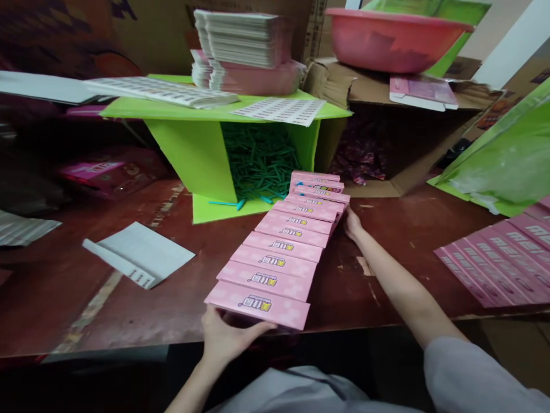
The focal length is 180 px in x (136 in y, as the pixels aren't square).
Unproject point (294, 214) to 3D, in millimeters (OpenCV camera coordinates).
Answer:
(39, 22, 360)

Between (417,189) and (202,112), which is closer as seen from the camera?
(202,112)

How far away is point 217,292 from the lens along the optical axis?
0.848ft

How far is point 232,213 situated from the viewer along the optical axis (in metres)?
0.599

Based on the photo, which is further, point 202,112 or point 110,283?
point 110,283

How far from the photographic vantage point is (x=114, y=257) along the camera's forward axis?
49.4 centimetres

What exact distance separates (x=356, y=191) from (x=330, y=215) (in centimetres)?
39.1

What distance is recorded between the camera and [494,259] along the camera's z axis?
0.333m

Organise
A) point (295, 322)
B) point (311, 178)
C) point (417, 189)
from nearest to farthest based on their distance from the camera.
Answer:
1. point (295, 322)
2. point (311, 178)
3. point (417, 189)

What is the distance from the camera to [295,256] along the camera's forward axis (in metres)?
0.290

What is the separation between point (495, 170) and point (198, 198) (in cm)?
107.0

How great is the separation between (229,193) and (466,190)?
3.002 ft

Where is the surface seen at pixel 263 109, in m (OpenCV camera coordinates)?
(-0.021, -0.267, 0.385)

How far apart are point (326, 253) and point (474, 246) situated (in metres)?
0.356

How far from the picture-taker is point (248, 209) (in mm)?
605

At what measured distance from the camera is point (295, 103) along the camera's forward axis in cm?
43.1

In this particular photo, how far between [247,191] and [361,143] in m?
0.558

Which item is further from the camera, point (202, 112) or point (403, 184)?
point (403, 184)

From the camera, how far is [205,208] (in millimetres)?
617

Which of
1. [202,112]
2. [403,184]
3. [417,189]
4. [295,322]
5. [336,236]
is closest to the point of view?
[295,322]

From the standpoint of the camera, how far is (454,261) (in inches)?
16.44

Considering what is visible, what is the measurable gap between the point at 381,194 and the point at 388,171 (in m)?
0.186

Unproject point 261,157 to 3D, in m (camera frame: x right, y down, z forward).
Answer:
(-0.050, -0.256, 0.731)
